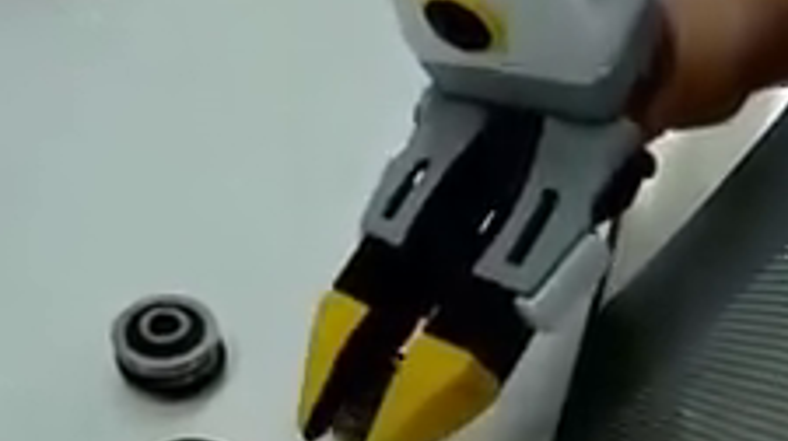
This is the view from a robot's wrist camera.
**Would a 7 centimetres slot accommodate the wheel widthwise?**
Yep.

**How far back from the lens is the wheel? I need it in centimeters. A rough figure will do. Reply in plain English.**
I'd estimate 27 centimetres.

